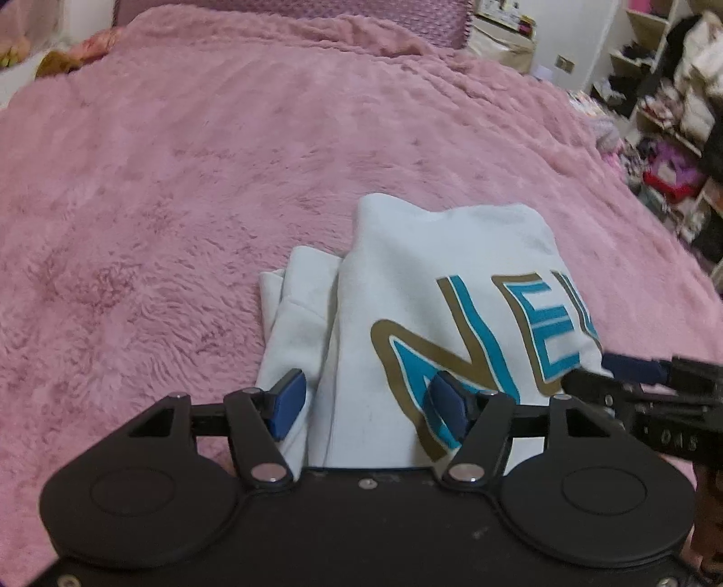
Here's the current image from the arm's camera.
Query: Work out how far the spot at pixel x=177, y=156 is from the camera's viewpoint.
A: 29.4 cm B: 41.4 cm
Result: A
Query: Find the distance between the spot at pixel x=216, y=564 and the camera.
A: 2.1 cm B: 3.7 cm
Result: B
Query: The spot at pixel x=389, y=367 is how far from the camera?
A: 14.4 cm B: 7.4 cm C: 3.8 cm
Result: A
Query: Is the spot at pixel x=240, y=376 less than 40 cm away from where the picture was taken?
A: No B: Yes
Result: B
